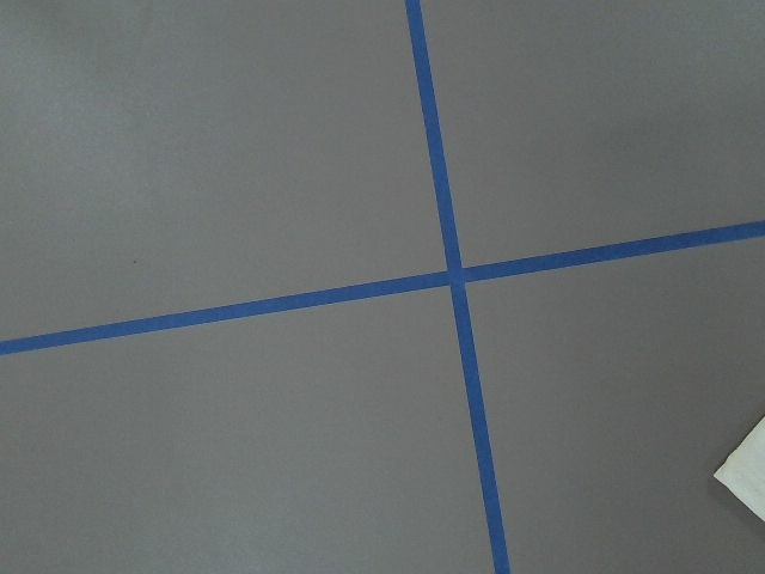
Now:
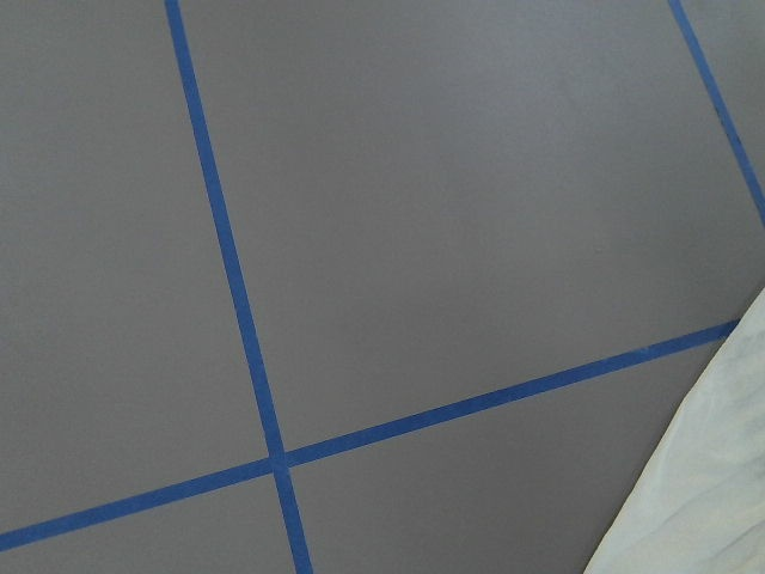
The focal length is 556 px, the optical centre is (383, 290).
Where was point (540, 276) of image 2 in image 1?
[762, 113]
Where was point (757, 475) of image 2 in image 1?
out of view
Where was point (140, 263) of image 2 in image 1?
[338, 76]
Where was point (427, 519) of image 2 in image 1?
[597, 348]
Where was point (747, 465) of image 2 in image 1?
out of view
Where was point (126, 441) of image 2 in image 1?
[320, 242]
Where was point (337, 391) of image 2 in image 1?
[519, 216]
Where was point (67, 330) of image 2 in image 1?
[272, 136]
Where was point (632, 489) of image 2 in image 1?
out of view
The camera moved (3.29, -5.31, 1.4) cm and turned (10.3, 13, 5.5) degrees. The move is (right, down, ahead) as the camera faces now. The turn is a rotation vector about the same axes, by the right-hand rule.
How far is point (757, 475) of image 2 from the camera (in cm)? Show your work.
Match in image 1: out of view, so can't triangulate
Depth ≈ 38.2 cm
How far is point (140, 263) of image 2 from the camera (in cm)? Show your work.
Match in image 1: (338, 76)
Lens distortion: small
With the camera's turn undone = (338, 76) rotated by (-10.3, -13, -5.5) degrees = (196, 189)
Parallax in y = 189 − 263 = -74 px
Pixels from centre = 189 − 290 = -101 px
Depth = (focal length × move down − pixels from centre × move ahead) ÷ parallax = (556 × (-5.31) − (-101) × 1.4) ÷ (-74) = (-2952.36 − (-141.4)) ÷ (-74) = -2810.96 ÷ (-74) = 38.0 cm
